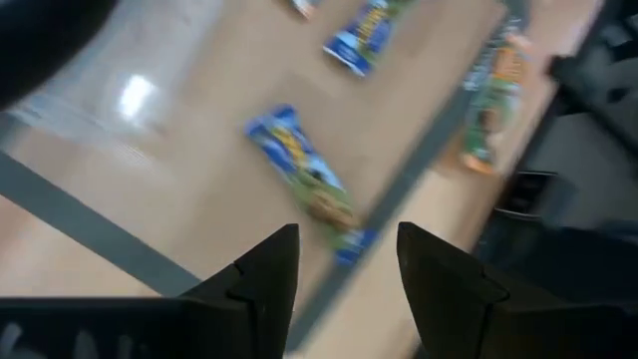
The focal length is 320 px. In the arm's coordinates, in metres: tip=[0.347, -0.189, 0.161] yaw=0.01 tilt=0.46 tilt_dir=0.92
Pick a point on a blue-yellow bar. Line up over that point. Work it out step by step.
Blue-yellow bar: pixel (306, 187)
Spot straight below the gripper: (275, 207)
Error right in the image ≈ 0.022 m
Error up in the image ≈ 0.017 m
Image right, in the arm's axes = (cos(yaw), sin(yaw)) = (cos(0.01), sin(0.01)) = (1.000, 0.010)
Image up, in the arm's axes = (-sin(yaw), cos(yaw)) = (-0.010, 1.000)
Move = error right × image right + error up × image up = 0.022 × (1.000, 0.010) + 0.017 × (-0.010, 1.000) = (0.022, 0.017) m
New position = tip + move = (0.347, -0.189) + (0.022, 0.017) = (0.369, -0.172) m
Length of the move = √(0.022² + 0.017²) = 0.028 m
Lined up before the move (within 0.02 m)? 0.028 ≥ 0.02, so no
